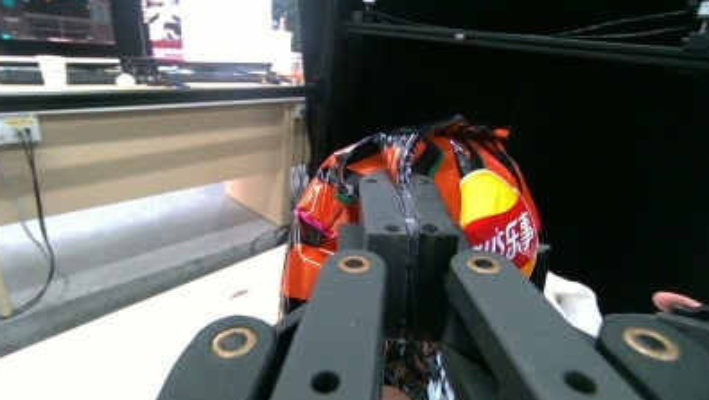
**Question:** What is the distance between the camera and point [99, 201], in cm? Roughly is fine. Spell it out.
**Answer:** One hundred forty-one centimetres

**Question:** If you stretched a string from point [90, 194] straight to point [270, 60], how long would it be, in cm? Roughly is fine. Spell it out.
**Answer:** One hundred seventeen centimetres

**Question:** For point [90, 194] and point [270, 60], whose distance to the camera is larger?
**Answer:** Point [270, 60]

